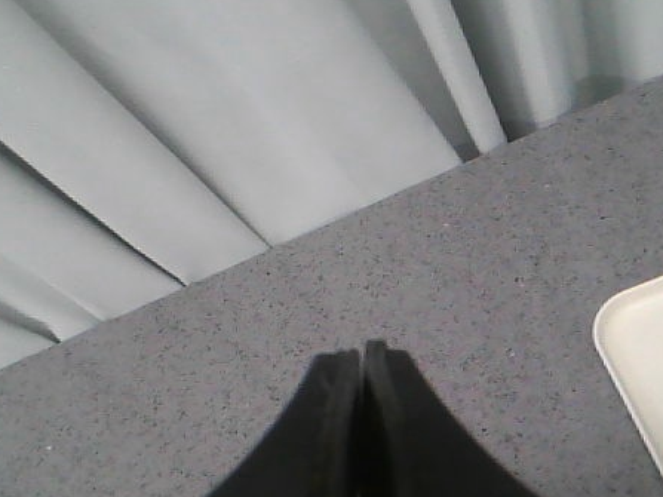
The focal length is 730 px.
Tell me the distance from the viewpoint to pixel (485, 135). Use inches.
24.6 inches.
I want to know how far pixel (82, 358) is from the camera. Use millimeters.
688 millimeters.
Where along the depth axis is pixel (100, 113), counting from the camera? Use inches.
20.3 inches.
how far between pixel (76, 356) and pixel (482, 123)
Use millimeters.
427 millimeters.
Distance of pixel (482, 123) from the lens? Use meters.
0.613 meters.
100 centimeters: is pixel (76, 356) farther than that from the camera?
No.
